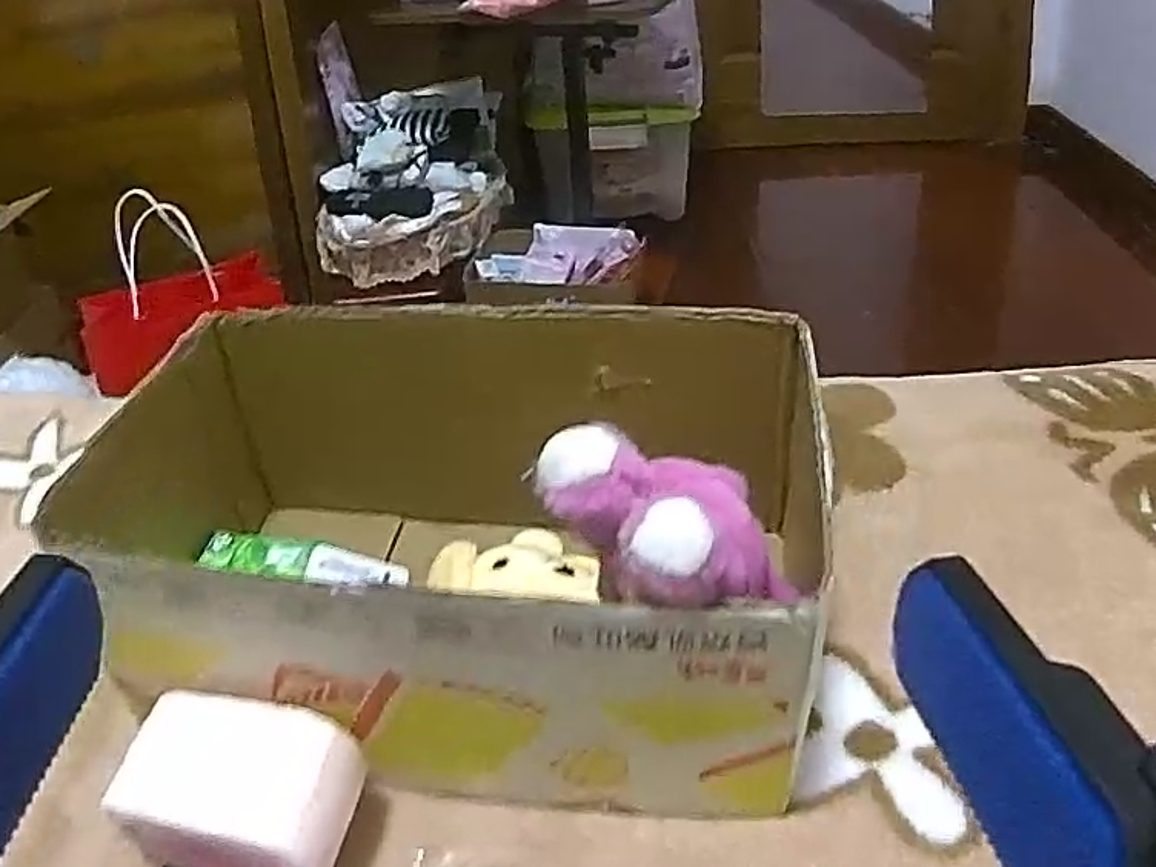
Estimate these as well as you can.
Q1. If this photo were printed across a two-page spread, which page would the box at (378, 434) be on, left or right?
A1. left

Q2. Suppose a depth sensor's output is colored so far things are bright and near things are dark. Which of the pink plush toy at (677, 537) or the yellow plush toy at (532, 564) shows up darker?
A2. the pink plush toy

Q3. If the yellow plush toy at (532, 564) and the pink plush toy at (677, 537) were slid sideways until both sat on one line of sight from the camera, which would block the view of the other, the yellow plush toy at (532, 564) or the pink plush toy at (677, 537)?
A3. the pink plush toy

